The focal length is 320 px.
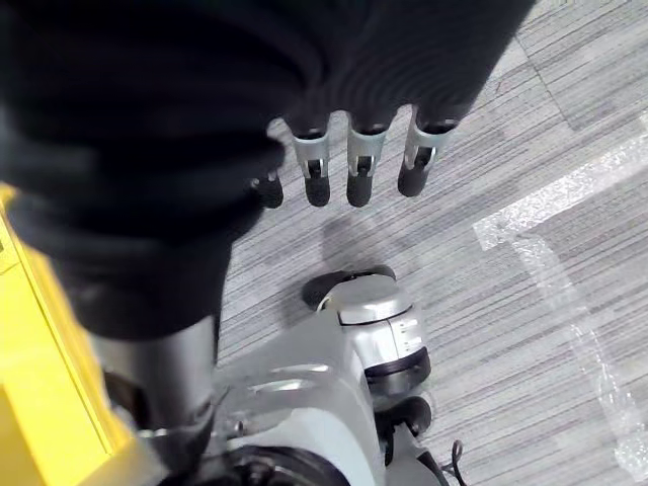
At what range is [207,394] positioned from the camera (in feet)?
0.255

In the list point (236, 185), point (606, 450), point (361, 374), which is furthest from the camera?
point (606, 450)

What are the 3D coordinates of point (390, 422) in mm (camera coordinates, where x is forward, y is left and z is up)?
(572, -146, -294)

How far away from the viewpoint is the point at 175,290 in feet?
0.193

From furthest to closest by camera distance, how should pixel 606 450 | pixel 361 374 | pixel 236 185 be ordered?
pixel 606 450 > pixel 361 374 > pixel 236 185

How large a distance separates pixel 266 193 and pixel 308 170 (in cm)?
2.9

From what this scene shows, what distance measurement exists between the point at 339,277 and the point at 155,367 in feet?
1.861

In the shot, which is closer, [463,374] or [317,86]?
[317,86]

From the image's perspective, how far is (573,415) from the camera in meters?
0.564

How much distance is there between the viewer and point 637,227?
0.545 meters

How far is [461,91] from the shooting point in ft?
0.327

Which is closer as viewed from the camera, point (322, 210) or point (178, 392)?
point (178, 392)

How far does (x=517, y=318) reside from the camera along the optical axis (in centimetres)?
57.8

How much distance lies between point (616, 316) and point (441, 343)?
294 mm

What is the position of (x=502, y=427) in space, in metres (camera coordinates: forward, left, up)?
(0.584, -0.354, -0.310)

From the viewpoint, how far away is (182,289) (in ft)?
0.196

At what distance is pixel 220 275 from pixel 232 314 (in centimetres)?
62.4

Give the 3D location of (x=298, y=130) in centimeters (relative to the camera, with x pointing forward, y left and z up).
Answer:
(14.0, 0.4, 5.6)

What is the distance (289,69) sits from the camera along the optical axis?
0.204 feet

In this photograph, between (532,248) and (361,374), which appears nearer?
(361,374)

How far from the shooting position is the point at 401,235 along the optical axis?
0.607 meters

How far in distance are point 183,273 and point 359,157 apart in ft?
0.473

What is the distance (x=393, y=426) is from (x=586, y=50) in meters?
0.742
